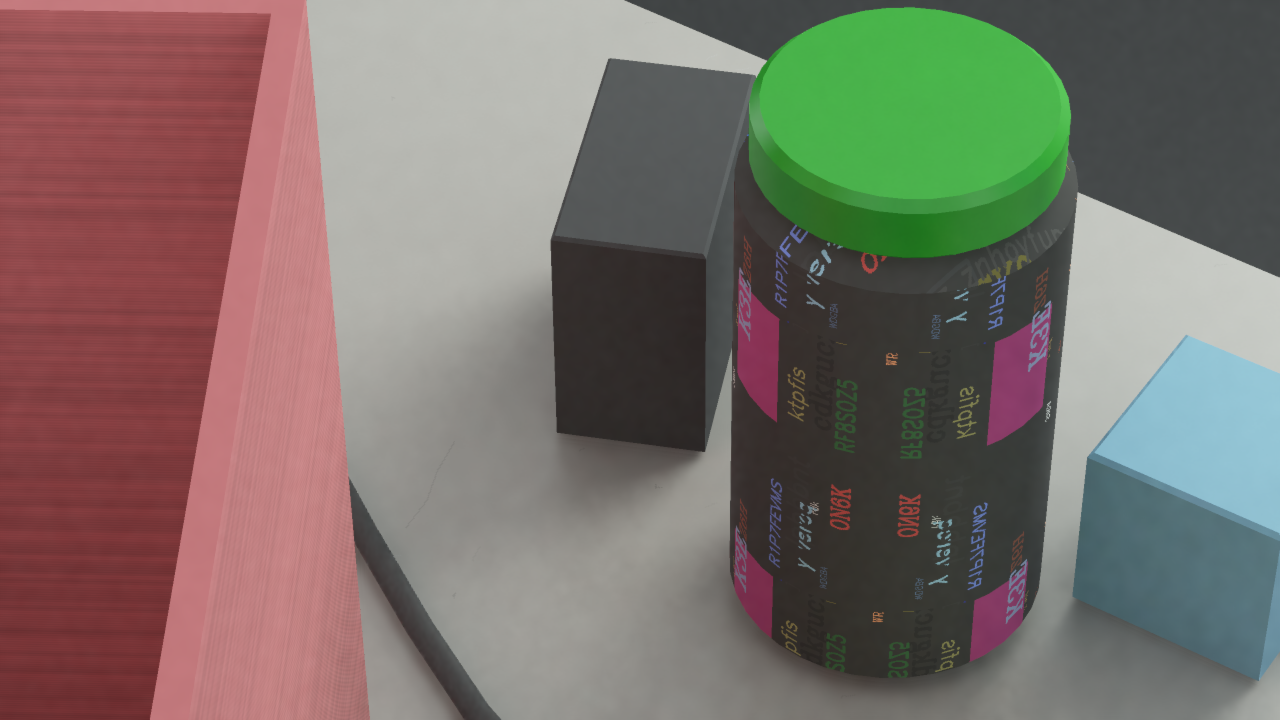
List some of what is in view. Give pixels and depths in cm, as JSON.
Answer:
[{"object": "box", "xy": [649, 256], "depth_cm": 80.2}]

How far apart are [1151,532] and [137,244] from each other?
246 millimetres

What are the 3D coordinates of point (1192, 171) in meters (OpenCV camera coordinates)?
(0.278, -0.095, 1.853)

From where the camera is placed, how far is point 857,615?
0.771m

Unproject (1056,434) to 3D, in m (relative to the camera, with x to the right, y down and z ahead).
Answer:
(0.096, 0.017, 0.845)

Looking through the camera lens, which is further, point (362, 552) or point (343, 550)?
point (362, 552)

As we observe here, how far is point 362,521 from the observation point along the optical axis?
2.684 feet

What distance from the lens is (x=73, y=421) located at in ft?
2.202

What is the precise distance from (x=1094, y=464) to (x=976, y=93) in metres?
0.098

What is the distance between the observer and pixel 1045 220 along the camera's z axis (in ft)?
2.354

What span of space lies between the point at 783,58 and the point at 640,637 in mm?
143

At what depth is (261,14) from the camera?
0.605 metres

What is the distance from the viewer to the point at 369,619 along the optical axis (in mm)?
805

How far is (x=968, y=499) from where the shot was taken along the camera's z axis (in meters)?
0.750

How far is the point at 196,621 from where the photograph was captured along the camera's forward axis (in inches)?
19.94

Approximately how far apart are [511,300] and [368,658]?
11.8cm

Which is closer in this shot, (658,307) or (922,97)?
(922,97)

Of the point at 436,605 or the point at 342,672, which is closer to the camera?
the point at 342,672
